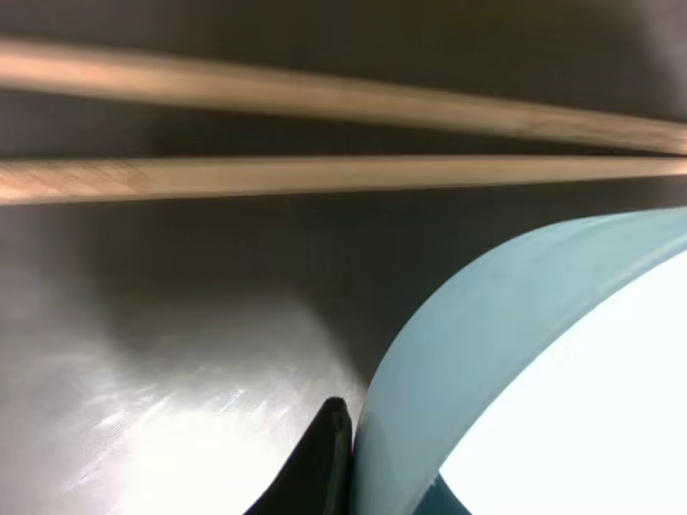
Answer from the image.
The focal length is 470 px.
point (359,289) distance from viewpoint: 12.8 cm
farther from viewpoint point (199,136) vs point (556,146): point (556,146)
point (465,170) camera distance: 12.9 cm
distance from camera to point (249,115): 11.3 cm
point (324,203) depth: 12.2 cm
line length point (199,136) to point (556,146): 9.9 cm
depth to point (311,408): 13.1 cm
